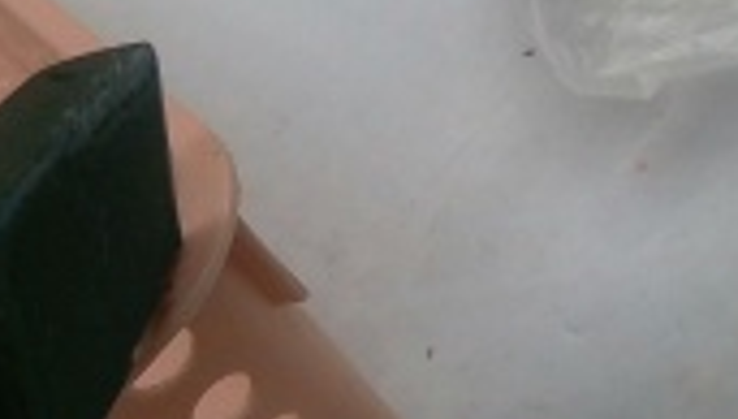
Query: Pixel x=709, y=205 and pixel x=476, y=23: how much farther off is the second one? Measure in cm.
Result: Roughly 5.2 cm.
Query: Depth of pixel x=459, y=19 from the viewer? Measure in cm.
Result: Around 22.9 cm.
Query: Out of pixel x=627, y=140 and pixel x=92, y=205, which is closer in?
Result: Pixel x=92, y=205, by the look of it.
